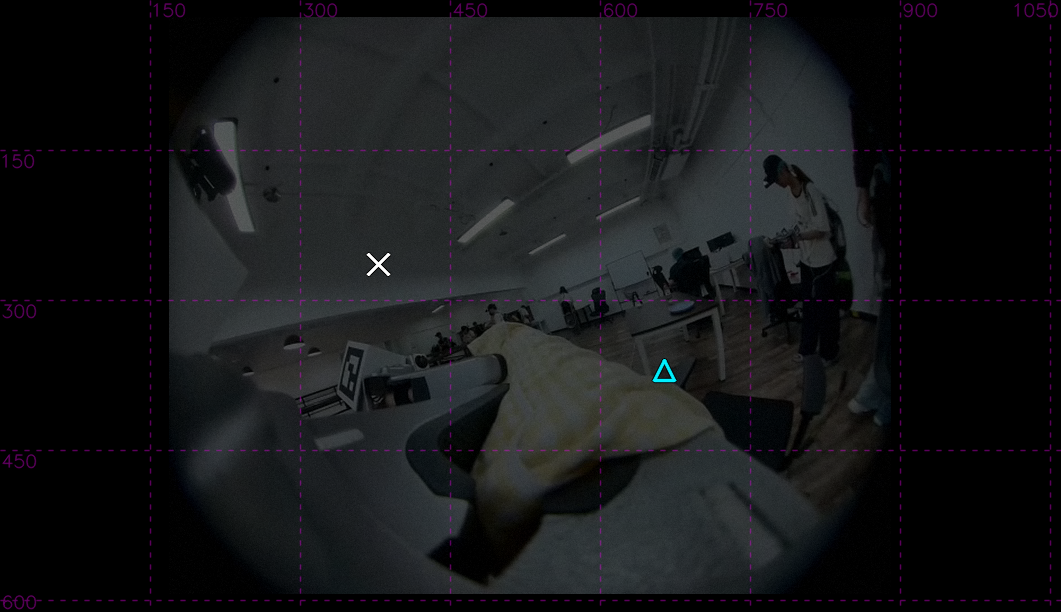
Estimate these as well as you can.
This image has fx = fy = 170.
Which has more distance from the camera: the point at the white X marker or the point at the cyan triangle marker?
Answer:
point at the white X marker
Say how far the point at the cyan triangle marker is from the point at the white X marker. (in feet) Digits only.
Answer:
15.4
